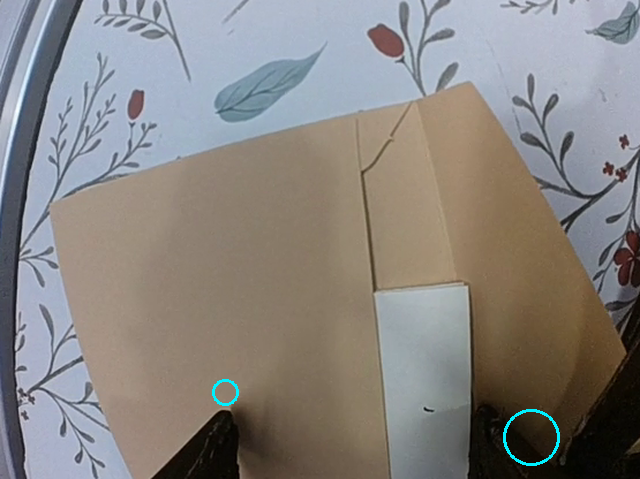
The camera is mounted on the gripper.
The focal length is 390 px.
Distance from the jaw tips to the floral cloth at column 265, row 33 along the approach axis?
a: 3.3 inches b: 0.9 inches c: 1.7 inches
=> c: 1.7 inches
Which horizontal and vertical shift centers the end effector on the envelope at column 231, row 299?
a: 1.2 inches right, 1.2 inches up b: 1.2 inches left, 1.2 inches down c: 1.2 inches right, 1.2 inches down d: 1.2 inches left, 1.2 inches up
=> d: 1.2 inches left, 1.2 inches up
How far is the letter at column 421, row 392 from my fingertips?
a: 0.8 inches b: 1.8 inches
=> a: 0.8 inches
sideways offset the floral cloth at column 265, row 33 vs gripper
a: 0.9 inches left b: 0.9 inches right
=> a: 0.9 inches left
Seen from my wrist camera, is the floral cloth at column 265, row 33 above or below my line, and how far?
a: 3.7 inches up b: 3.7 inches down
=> a: 3.7 inches up
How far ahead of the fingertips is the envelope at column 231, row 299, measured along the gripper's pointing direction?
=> 0.6 inches
